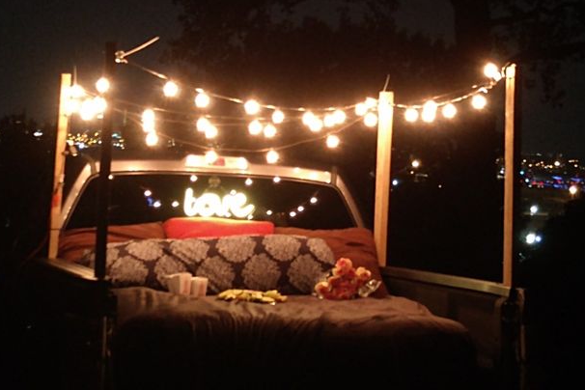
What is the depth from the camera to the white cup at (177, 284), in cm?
577.7
